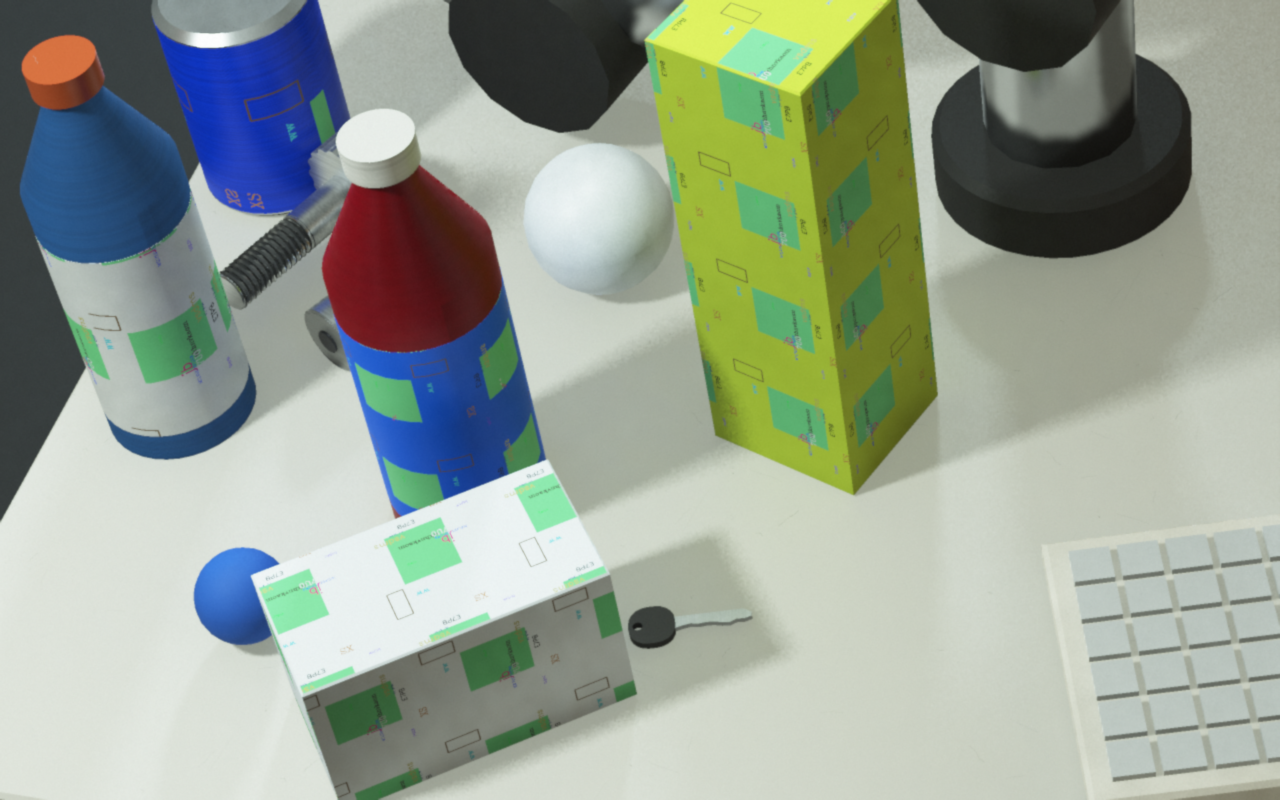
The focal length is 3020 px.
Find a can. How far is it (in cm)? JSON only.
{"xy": [253, 94], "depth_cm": 136.1}
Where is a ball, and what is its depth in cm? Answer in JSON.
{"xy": [233, 596], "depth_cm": 120.8}
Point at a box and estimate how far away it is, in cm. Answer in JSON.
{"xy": [448, 634], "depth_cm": 112.6}
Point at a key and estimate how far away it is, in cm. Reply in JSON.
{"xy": [667, 625], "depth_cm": 120.7}
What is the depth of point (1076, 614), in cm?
116.8
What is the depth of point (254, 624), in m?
1.21
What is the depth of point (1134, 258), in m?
1.32
